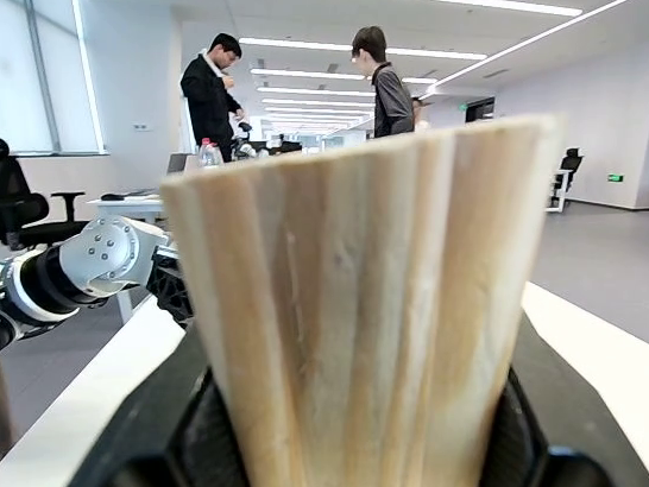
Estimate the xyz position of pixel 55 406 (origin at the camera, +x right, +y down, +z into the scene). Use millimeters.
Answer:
(-262, 160, 365)

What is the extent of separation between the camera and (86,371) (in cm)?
42.9

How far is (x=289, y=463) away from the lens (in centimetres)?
6.2

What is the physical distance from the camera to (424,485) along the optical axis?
6.0 cm

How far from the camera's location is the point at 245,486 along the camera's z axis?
64 millimetres

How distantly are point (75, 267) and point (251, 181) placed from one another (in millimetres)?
326

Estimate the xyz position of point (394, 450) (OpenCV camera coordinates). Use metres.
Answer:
(0.012, 0.035, 0.059)

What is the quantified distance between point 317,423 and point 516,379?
33 millimetres

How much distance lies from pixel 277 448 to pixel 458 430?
31mm

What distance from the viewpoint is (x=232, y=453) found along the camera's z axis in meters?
0.06

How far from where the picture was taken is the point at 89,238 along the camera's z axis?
306 mm

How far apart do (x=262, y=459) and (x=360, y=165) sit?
0.172 ft

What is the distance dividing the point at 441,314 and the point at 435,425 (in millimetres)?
20

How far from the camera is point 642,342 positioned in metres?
0.42

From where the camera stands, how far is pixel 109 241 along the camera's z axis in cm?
30.2

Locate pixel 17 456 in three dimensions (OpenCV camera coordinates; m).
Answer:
(-0.261, 0.182, 0.315)

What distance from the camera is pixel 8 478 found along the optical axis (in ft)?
0.98

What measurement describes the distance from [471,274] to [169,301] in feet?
0.95
